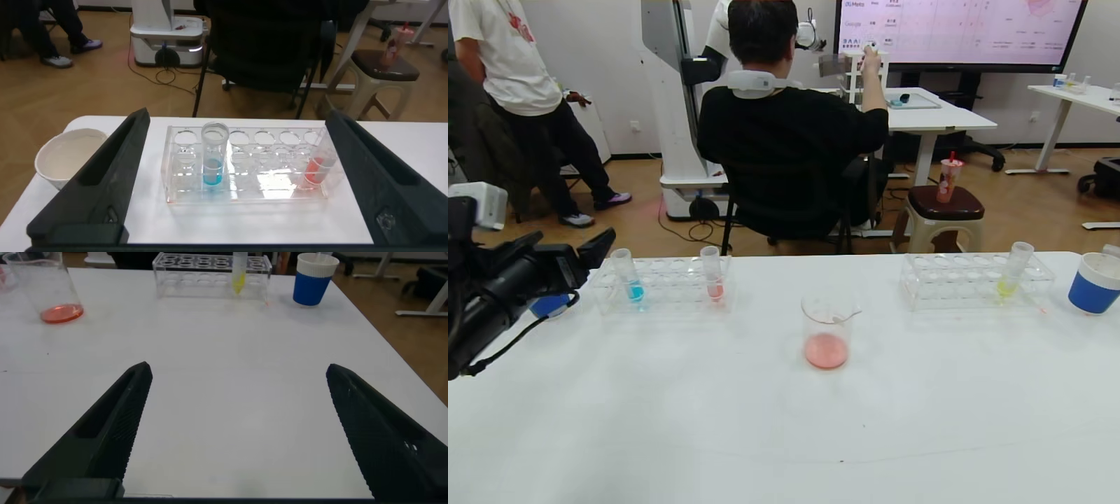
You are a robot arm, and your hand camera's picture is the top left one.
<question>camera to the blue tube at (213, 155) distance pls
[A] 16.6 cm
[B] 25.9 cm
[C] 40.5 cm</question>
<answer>B</answer>
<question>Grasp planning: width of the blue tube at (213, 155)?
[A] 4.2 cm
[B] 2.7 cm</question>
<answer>B</answer>
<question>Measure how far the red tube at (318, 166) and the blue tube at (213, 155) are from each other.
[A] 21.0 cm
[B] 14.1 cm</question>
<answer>B</answer>
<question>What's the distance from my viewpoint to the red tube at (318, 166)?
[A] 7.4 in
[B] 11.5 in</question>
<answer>B</answer>
